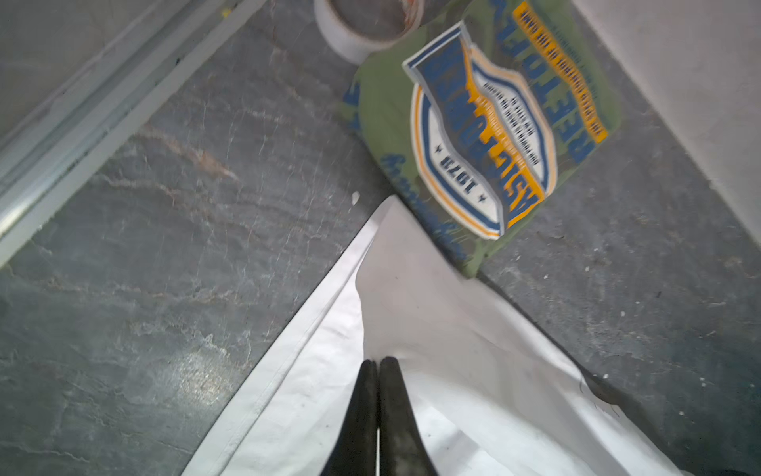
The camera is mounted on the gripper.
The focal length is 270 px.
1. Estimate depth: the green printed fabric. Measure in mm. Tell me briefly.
Roughly 221 mm.
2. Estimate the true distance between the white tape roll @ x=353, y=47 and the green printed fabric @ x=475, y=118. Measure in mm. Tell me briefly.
Looks like 113 mm.
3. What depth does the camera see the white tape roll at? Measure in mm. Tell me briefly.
Looks like 216 mm.
